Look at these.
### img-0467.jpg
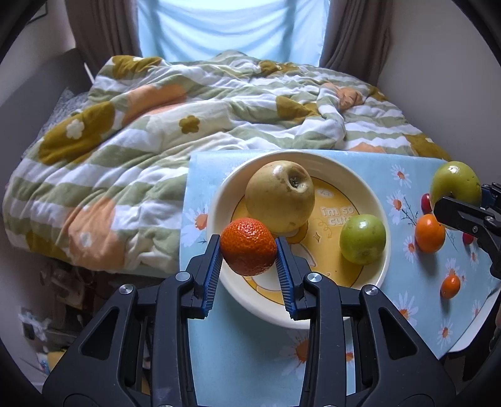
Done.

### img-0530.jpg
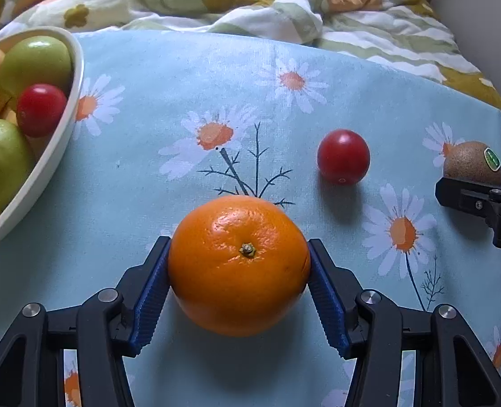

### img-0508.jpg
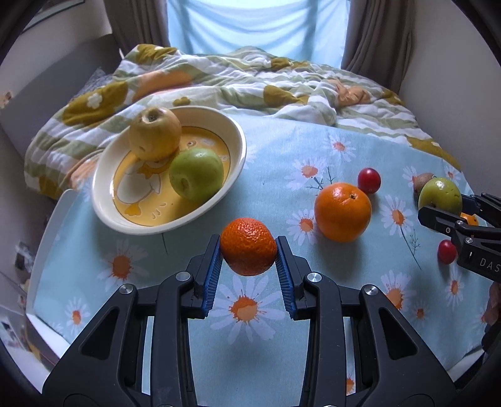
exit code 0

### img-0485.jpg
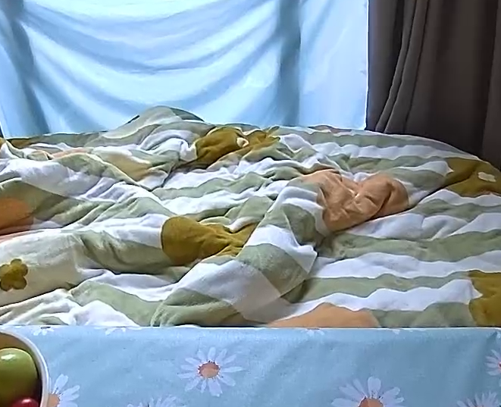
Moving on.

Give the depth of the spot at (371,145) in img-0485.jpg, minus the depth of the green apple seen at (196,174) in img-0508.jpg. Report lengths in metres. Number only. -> 1.113
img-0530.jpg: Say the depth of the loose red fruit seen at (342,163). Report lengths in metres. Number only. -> 0.142
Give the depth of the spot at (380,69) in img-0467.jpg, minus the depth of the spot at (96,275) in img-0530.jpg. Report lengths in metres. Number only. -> 0.825
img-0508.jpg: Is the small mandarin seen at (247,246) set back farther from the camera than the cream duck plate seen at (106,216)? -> No
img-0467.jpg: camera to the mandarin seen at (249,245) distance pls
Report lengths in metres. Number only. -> 0.100
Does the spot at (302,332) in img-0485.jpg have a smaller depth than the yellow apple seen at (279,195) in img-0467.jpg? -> No
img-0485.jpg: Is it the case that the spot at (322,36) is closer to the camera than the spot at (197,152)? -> No
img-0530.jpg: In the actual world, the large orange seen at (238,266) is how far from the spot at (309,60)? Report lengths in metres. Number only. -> 0.182
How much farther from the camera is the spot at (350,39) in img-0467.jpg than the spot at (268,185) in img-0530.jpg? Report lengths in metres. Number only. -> 0.714
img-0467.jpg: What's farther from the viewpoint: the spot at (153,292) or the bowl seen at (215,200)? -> bowl seen at (215,200)
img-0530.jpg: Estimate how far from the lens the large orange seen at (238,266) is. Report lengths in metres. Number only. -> 0.091
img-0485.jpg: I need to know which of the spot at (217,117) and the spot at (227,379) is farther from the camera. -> spot at (217,117)
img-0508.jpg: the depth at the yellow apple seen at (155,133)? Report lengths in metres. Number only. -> 0.195
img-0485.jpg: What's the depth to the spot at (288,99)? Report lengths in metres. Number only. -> 1.598
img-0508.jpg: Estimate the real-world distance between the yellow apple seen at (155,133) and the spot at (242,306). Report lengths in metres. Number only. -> 0.200
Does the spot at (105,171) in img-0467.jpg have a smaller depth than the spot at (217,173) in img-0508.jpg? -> No
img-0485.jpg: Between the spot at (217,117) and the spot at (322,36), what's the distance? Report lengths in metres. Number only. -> 0.454
